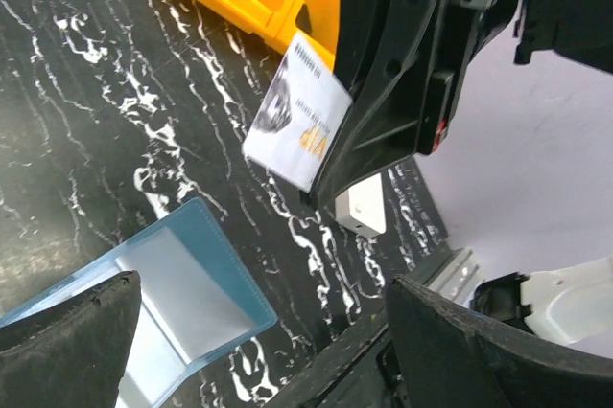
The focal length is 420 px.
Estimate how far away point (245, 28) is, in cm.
46.3
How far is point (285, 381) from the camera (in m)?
0.361
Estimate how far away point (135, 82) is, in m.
0.351
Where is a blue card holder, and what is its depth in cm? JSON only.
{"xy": [205, 310], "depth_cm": 28.4}
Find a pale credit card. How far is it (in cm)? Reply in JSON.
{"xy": [307, 100], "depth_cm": 19.0}
